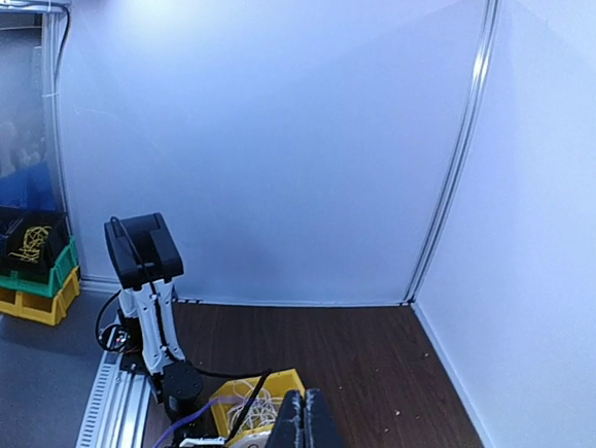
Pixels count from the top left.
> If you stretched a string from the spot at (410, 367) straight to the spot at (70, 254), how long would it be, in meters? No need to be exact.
0.91
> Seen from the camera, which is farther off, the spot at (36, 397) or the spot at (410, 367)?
spot at (410, 367)
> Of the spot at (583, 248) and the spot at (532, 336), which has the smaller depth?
spot at (583, 248)
